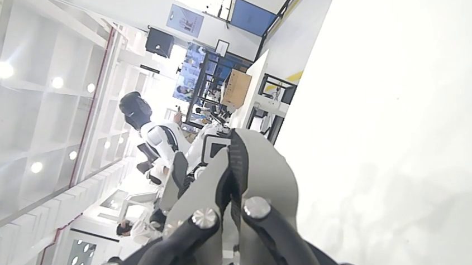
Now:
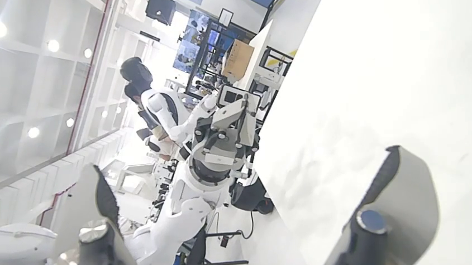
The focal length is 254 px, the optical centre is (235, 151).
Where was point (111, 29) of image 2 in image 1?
[113, 64]
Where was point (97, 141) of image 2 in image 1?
[100, 173]
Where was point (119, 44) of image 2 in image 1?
[121, 77]
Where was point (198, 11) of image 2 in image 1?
[195, 44]
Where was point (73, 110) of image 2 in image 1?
[76, 143]
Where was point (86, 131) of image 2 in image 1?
[89, 163]
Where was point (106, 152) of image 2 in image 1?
[109, 183]
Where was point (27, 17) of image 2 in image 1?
[33, 57]
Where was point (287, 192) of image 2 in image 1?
hidden
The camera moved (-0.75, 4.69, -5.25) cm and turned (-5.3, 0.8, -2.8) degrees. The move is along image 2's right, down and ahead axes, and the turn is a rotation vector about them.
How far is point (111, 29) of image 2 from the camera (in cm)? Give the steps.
Match in image 1: (113, 64)
Lens distortion: small
Without the rotation = (113, 64) rotated by (5.3, -0.8, 2.8) degrees = (109, 30)
Disparity in x = 109 - 111 = -2 px, too small to triangulate
Depth by eye: about 483.8 cm
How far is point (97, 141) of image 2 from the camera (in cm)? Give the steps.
Match in image 1: (100, 173)
Lens distortion: small
Without the rotation = (100, 173) rotated by (5.3, -0.8, 2.8) degrees = (95, 143)
Disparity in x = 95 - 97 = -2 px, too small to triangulate
Depth by eye: about 539.1 cm
